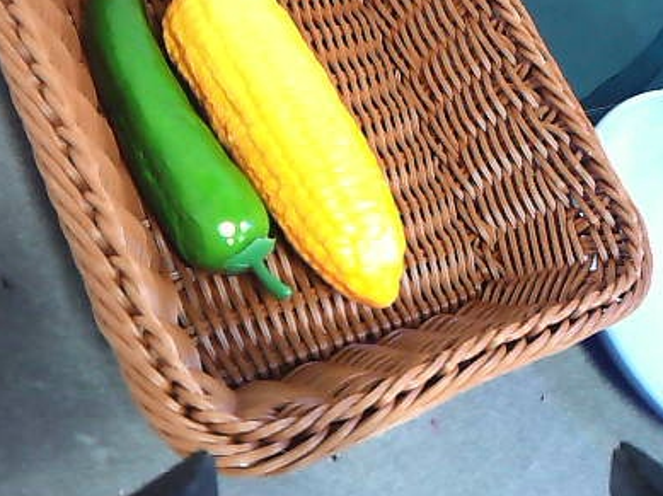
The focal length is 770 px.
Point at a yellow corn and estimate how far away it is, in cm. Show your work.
Location: (265, 92)
Edges: (246, 170), (344, 105)
Size in the image = √((344 - 246)² + (170 - 105)²) = 118 px
Physical size ≈ 4.2 cm
Distance from the camera = focal length × physical size / size in the image = 770 × 4.2 / 118 = 27.4 cm
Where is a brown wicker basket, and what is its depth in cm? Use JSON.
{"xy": [527, 239], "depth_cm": 32.7}
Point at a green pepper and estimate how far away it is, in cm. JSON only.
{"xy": [208, 208], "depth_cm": 26.4}
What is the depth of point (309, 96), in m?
0.276
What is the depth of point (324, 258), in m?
0.273
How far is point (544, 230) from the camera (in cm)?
32.3
